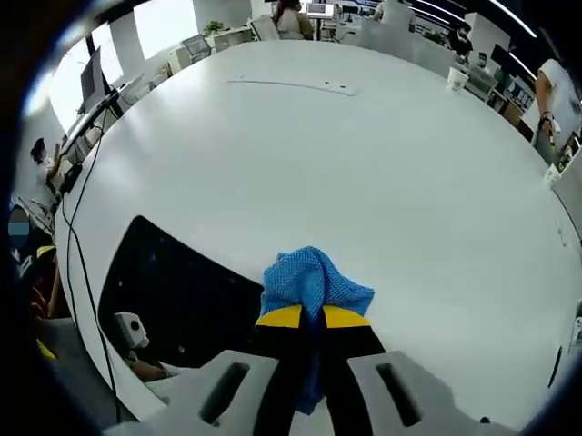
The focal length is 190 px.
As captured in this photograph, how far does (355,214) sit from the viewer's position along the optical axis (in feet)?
0.541

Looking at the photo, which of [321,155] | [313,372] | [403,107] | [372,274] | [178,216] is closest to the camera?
[313,372]

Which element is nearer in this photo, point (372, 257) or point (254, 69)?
point (372, 257)

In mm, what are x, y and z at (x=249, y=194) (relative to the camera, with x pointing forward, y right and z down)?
(176, -49, -24)

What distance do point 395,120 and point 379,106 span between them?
0.043m

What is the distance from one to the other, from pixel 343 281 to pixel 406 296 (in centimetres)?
6.6

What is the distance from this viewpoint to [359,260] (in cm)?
14.5

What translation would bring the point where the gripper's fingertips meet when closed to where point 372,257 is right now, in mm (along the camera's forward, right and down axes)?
(19, 46, -25)

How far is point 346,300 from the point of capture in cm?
10.6

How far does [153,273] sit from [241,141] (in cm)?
18.1

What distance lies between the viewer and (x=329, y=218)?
0.163m

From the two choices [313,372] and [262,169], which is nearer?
[313,372]

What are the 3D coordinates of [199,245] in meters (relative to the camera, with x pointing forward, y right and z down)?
(0.151, -0.090, 0.022)

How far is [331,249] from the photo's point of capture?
0.150m

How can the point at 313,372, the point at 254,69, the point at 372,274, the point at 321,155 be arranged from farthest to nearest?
the point at 254,69, the point at 321,155, the point at 372,274, the point at 313,372

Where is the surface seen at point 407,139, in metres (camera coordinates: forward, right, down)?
(0.220, 0.148, -0.113)

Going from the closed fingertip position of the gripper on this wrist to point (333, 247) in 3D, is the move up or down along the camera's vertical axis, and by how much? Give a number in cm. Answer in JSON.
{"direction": "up", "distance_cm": 3.4}

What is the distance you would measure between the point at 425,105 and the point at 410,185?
268mm

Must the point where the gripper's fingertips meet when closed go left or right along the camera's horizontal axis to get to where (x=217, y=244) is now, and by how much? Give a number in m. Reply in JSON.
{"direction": "left", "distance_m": 0.083}

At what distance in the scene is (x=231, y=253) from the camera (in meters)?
0.148

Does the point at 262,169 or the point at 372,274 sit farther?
the point at 262,169

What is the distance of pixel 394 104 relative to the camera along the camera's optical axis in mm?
270

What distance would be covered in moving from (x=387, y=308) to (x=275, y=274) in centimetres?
9.0

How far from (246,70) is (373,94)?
32.6 cm

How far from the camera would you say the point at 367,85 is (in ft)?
1.001

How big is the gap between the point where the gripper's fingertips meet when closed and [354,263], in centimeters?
4.0

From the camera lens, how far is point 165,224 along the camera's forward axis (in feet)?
0.527
